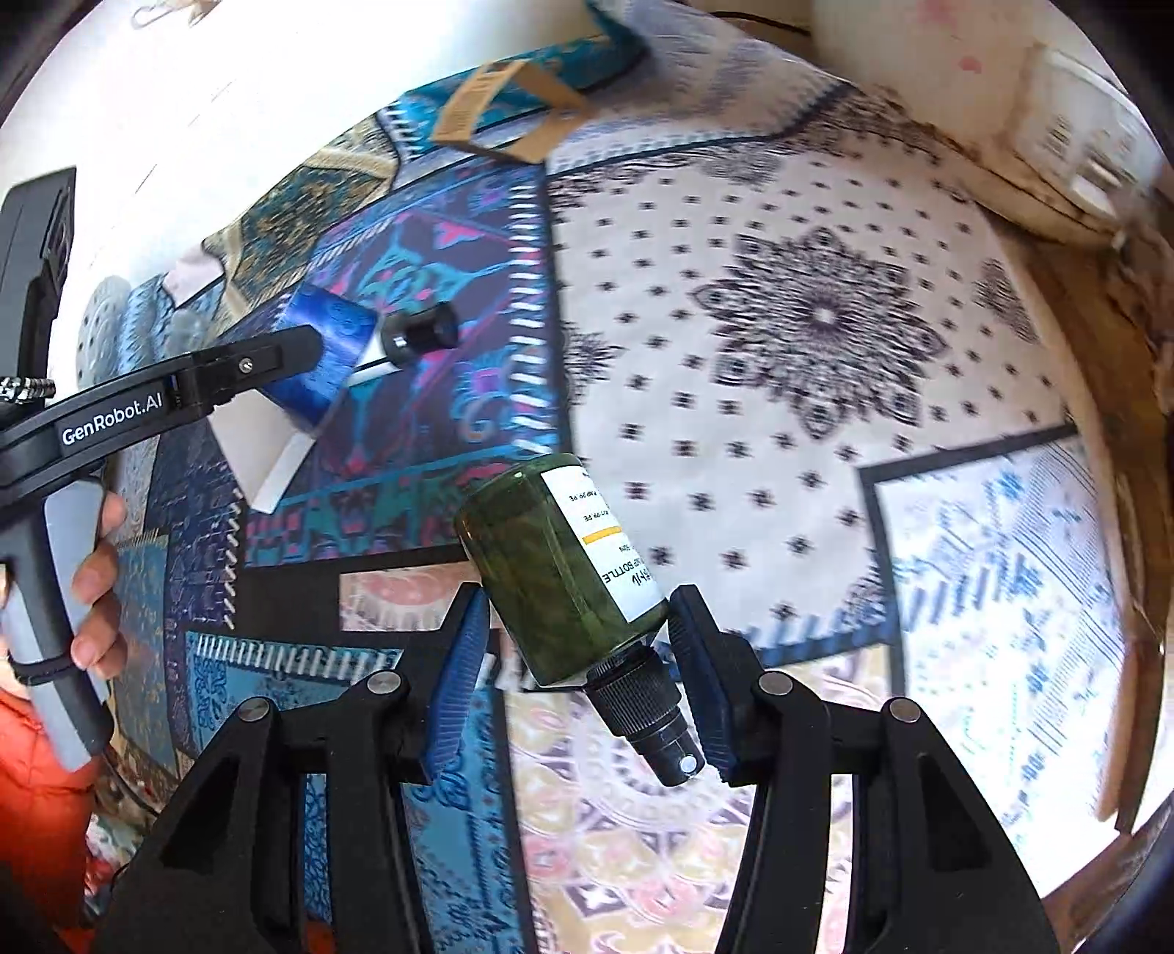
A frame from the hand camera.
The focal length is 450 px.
Input: What's the distance to the brown cardboard packet @ (x=454, y=130) from the camera position? In millimetres, please.
Output: Approximately 183 mm.
Input: For my lab report, what is the width of the green bottle @ (x=572, y=591)? In millimetres, please.
Output: Approximately 38 mm.
Input: depth of the green bottle @ (x=572, y=591)
In millimetres, please.
Output: Approximately 104 mm.
